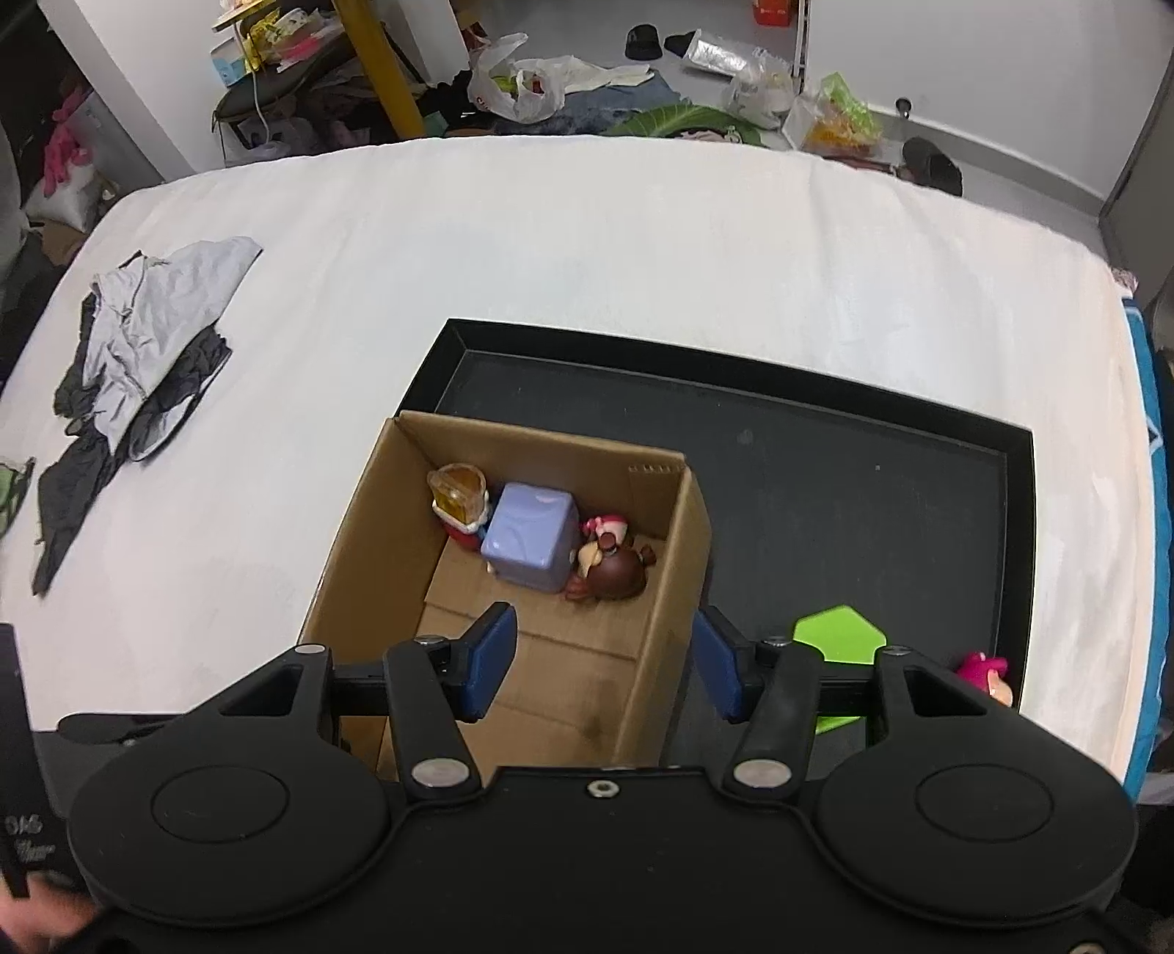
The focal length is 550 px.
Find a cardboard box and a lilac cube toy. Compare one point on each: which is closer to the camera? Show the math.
Cardboard box: pixel (353, 558), depth ≈ 24.9 cm
Lilac cube toy: pixel (529, 544), depth ≈ 27.6 cm
Depths: 24.9 < 27.6
Answer: cardboard box
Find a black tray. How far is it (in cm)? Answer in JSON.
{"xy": [844, 470], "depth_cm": 32.1}
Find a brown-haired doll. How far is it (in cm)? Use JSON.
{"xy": [613, 569], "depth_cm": 28.1}
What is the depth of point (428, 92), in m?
1.344
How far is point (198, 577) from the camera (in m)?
0.369
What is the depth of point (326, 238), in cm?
51.7
